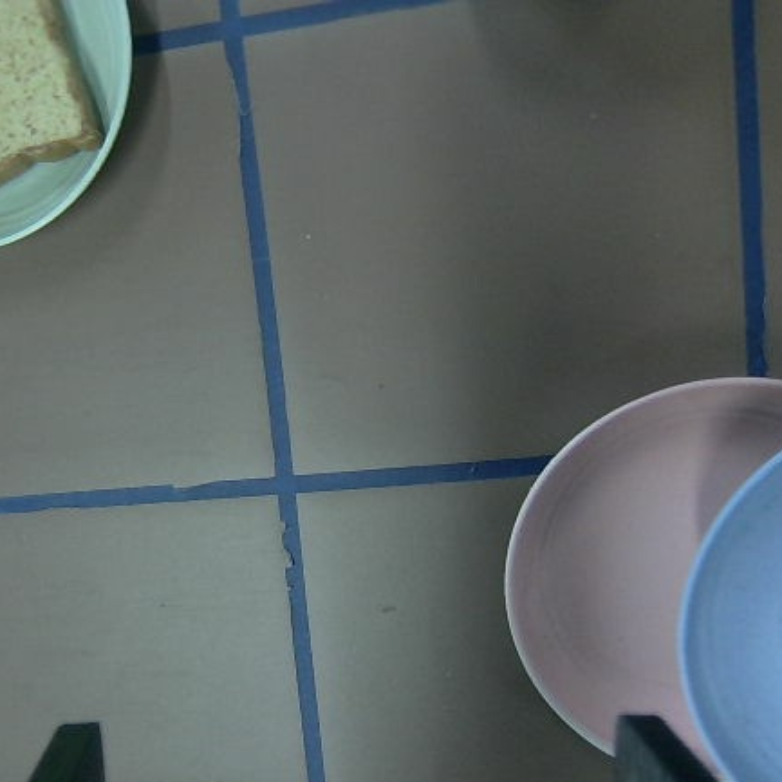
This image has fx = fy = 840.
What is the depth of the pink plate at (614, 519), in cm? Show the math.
Physical size ≈ 18.6 cm
Edges: (577, 730), (719, 380)
Apparent size = √((719 − 577)² + (730 − 380)²) = 378 px
Depth = focal length × physical size / apparent size = 840 × 18.6 / 378 = 41.3 cm
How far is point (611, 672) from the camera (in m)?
0.436
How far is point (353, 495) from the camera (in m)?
0.456
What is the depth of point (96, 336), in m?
0.469
